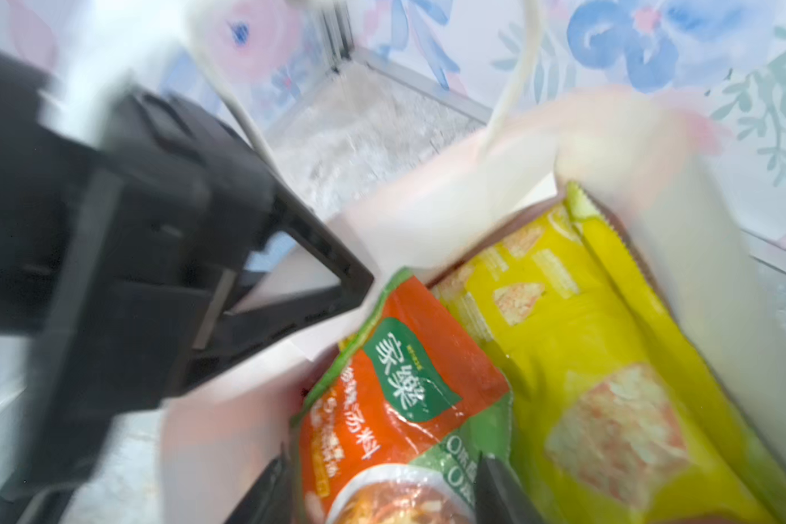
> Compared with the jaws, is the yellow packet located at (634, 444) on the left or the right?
Right.
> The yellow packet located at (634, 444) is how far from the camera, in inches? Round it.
4 inches.
